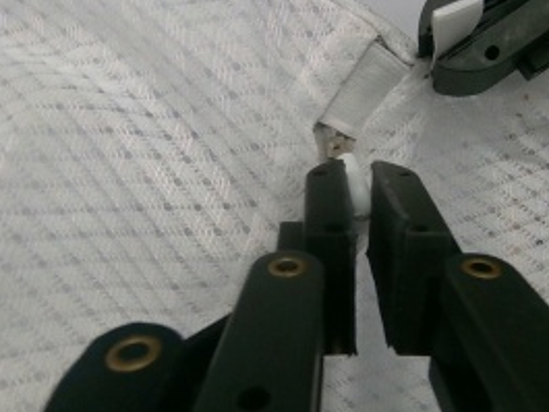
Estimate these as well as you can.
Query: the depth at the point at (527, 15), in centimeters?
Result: 9.6 cm
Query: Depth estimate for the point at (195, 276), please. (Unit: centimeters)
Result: 13.6 cm
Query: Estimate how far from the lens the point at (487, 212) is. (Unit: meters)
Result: 0.132 m
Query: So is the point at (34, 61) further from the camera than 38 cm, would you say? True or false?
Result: False
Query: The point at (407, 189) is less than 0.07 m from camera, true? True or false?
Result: False
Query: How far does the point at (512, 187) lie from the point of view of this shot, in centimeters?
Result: 13.3 cm
